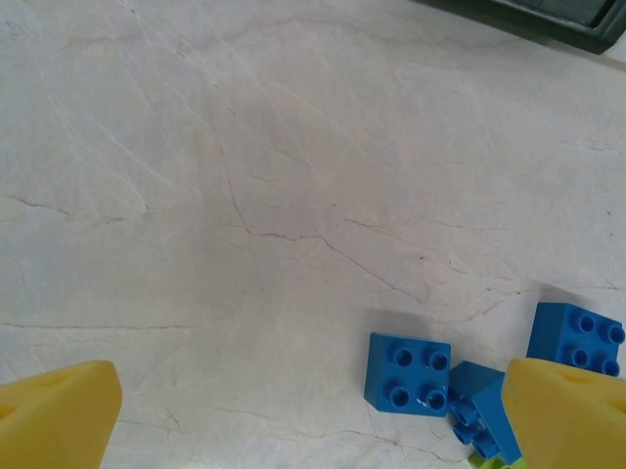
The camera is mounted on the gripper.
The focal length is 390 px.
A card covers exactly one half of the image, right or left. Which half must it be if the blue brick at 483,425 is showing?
Left
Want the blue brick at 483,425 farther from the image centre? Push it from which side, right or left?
Left
